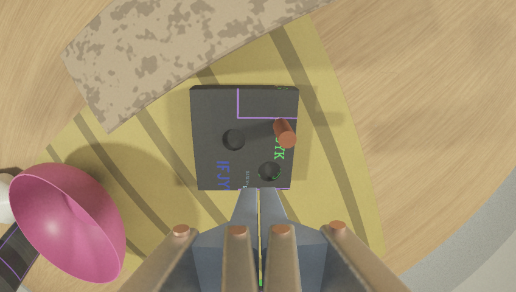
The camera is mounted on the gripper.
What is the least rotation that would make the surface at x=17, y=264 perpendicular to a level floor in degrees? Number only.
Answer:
0
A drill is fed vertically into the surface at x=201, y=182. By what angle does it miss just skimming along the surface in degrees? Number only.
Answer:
90
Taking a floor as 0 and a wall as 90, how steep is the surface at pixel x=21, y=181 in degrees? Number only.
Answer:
79
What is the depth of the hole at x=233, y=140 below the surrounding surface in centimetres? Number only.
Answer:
0.3
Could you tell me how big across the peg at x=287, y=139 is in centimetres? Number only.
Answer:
1.1
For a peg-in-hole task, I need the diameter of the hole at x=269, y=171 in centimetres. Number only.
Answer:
1.7
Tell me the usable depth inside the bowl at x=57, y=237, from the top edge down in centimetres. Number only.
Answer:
5.3
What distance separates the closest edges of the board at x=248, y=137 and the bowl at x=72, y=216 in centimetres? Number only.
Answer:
6.9
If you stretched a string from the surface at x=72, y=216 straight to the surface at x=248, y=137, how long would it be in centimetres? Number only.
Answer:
20.8
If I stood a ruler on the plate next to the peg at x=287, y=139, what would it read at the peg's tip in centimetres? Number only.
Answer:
2.4
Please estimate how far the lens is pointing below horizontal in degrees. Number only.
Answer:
66
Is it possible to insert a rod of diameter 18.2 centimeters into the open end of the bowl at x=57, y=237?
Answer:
no
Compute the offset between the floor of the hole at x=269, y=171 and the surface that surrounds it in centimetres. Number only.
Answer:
0.5
